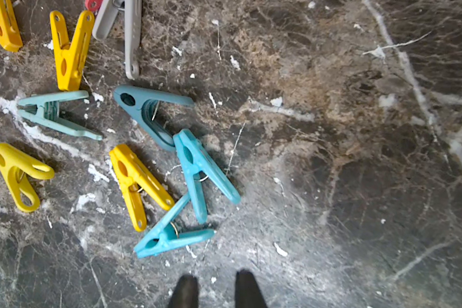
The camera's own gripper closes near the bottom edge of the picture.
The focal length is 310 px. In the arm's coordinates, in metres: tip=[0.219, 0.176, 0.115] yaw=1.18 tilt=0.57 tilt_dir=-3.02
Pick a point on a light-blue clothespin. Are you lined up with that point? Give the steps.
Light-blue clothespin: pixel (162, 239)
Spot straight below the gripper: (267, 203)
Gap right in the picture: about -0.067 m
Gap up in the picture: about -0.024 m
Picture right, in the arm's axes = (cos(yaw), sin(yaw)) = (cos(1.18), sin(1.18)) = (0.381, 0.925)
Picture up, in the arm's axes = (-sin(yaw), cos(yaw)) = (-0.925, 0.381)
Move = gap right * picture right + gap up * picture up = -0.067 * (0.381, 0.925) + (-0.024) * (-0.925, 0.381) = (-0.003, -0.071) m
New position = tip + move = (0.219, 0.176) + (-0.003, -0.071) = (0.216, 0.105) m
Length of the move = sqrt((-0.003)^2 + (-0.071)^2) = 0.071 m
Lined up (within 0.02 m)? 0.071 >= 0.02, so no
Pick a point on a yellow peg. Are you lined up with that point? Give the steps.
Yellow peg: pixel (16, 163)
Spot straight below the gripper: (267, 203)
Gap right in the picture: about -0.186 m
Gap up in the picture: about 0.016 m
Picture right, in the arm's axes = (cos(yaw), sin(yaw)) = (cos(1.18), sin(1.18)) = (0.381, 0.925)
Picture up, in the arm's axes = (-sin(yaw), cos(yaw)) = (-0.925, 0.381)
Move = gap right * picture right + gap up * picture up = -0.186 * (0.381, 0.925) + 0.016 * (-0.925, 0.381) = (-0.086, -0.166) m
New position = tip + move = (0.219, 0.176) + (-0.086, -0.166) = (0.133, 0.010) m
Length of the move = sqrt((-0.086)^2 + (-0.166)^2) = 0.187 m
Lined up (within 0.02 m)? 0.187 >= 0.02, so no
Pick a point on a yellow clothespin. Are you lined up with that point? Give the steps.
Yellow clothespin: pixel (0, 22)
Spot straight below the gripper: (267, 203)
Gap right in the picture: about -0.205 m
Gap up in the picture: about 0.118 m
Picture right, in the arm's axes = (cos(yaw), sin(yaw)) = (cos(1.18), sin(1.18)) = (0.381, 0.925)
Picture up, in the arm's axes = (-sin(yaw), cos(yaw)) = (-0.925, 0.381)
Move = gap right * picture right + gap up * picture up = -0.205 * (0.381, 0.925) + 0.118 * (-0.925, 0.381) = (-0.187, -0.145) m
New position = tip + move = (0.219, 0.176) + (-0.187, -0.145) = (0.032, 0.031) m
Length of the move = sqrt((-0.187)^2 + (-0.145)^2) = 0.237 m
Lined up (within 0.02 m)? 0.237 >= 0.02, so no
